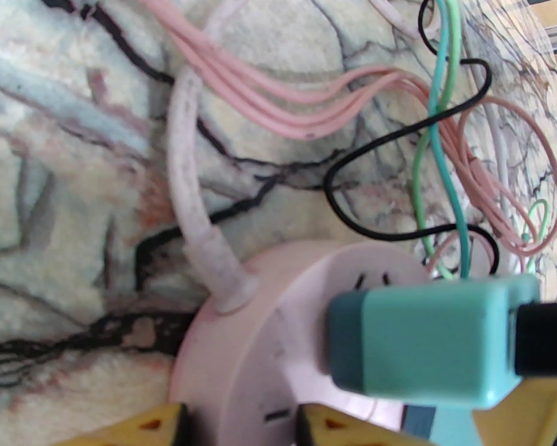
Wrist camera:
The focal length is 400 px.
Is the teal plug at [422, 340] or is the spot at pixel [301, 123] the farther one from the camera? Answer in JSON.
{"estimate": "spot at pixel [301, 123]"}
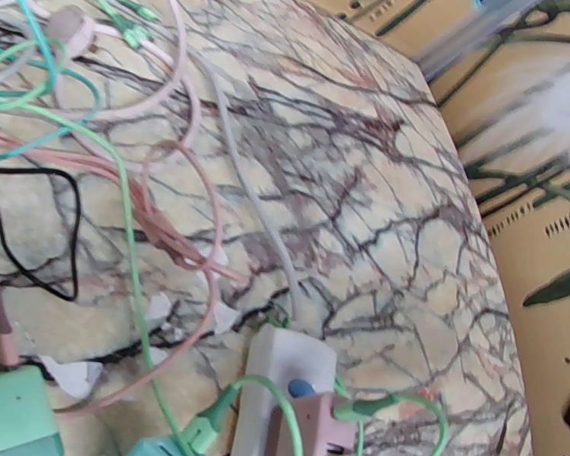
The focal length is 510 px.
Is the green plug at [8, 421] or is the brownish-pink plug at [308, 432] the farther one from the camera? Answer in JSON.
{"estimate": "brownish-pink plug"}
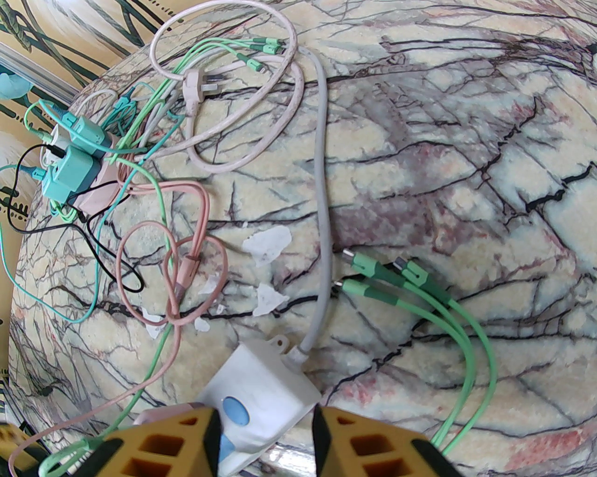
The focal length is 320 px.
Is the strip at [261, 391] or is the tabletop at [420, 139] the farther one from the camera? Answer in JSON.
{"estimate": "tabletop"}
